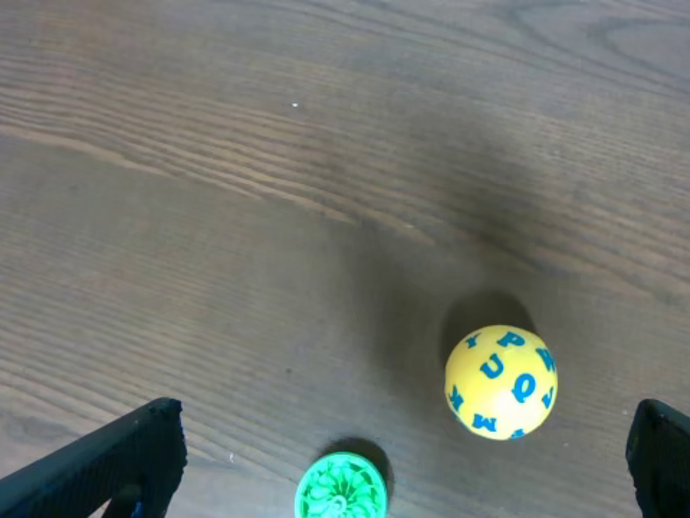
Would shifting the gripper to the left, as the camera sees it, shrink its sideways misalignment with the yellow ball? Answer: No.
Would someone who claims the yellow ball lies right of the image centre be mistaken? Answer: No.
